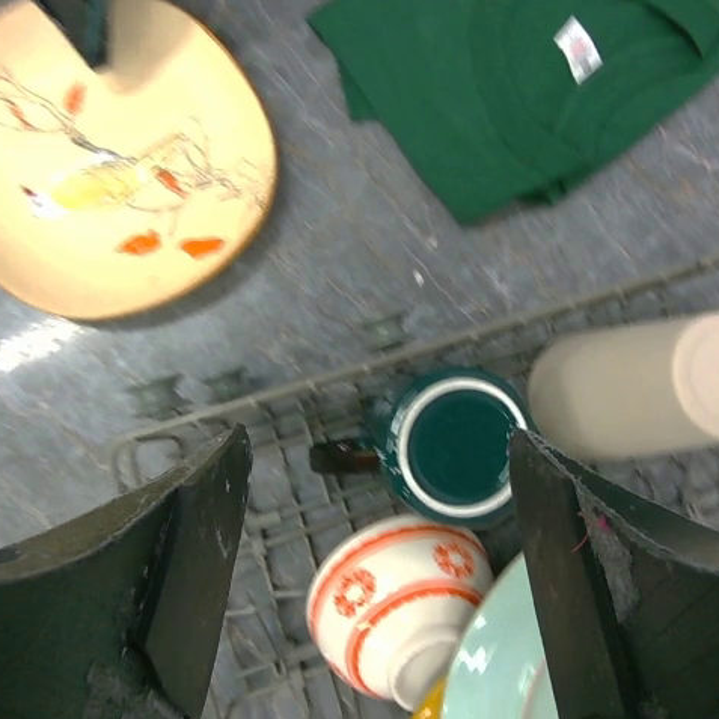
Suppose the fingertips of the gripper sit at the origin. Along the camera axes, x forward, y right, z down, where is the mug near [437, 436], in cm?

(14.7, 2.8, 1.6)

